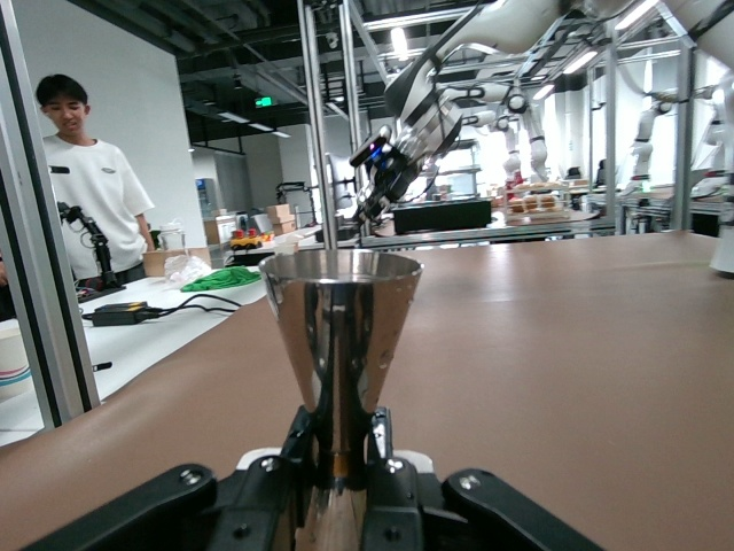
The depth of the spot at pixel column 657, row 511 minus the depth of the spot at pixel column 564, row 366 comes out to -23 centimetres.
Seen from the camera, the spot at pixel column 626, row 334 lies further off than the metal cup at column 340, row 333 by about 48 centimetres.
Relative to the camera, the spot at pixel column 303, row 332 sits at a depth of 11 centimetres.
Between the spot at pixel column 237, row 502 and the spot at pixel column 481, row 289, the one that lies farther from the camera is the spot at pixel column 481, row 289.
